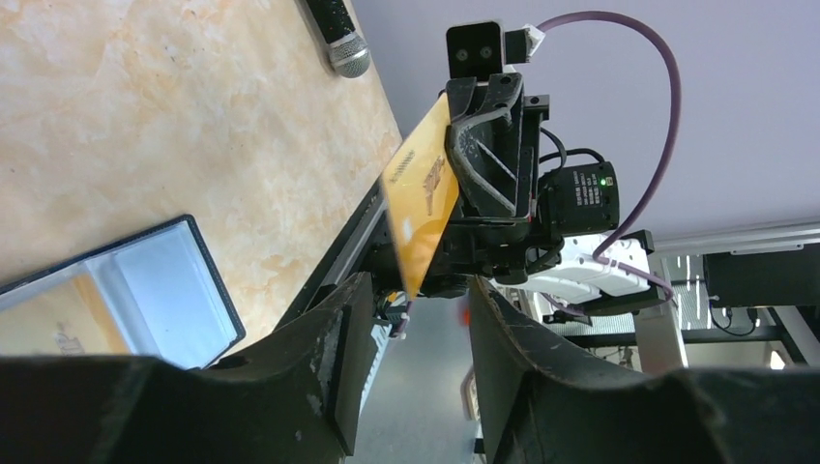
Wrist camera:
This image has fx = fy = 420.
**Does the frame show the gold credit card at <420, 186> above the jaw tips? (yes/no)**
Yes.

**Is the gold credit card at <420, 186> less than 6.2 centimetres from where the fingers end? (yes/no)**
Yes.

